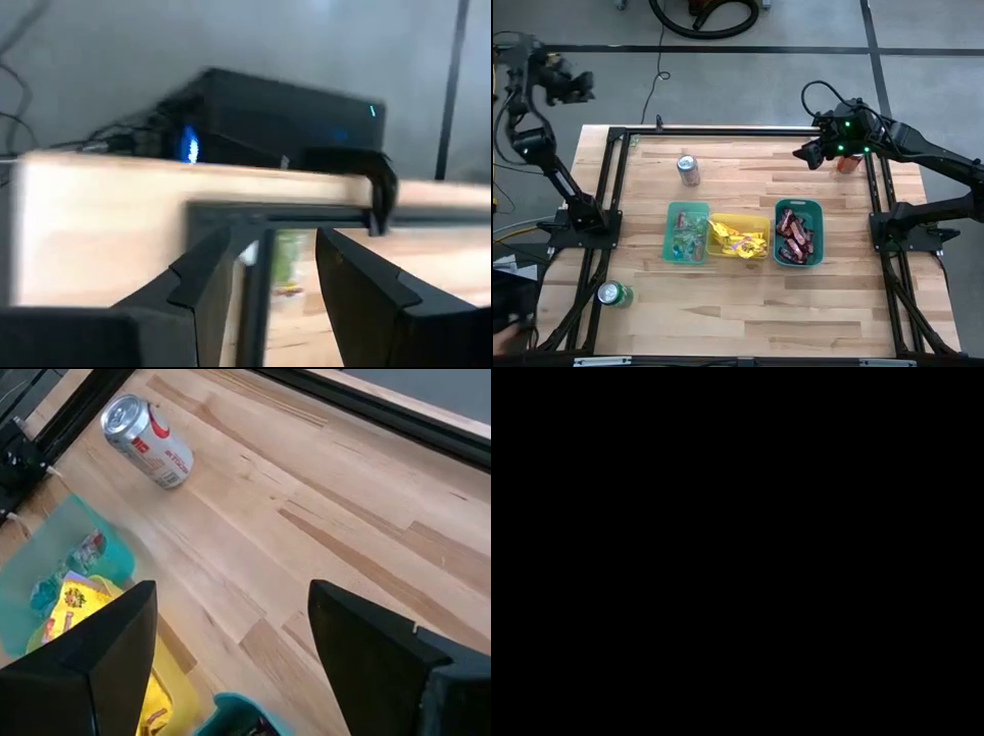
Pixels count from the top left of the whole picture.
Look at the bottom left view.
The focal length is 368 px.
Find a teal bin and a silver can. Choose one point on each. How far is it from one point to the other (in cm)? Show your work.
Teal bin: at (54, 572), depth ≈ 52.5 cm
Silver can: at (146, 436), depth ≈ 41.3 cm
Gap in the image plane ≈ 22.3 cm
Depth gap = 52.5 - 41.3 = 11.2 cm
Distance = sqrt(gap in the image plane^2 + depth gap^2) = sqrt(22.3^2 + 11.2^2) = 25.0 cm
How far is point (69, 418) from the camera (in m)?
0.673
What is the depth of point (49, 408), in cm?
73.3
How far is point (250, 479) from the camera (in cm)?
44.8
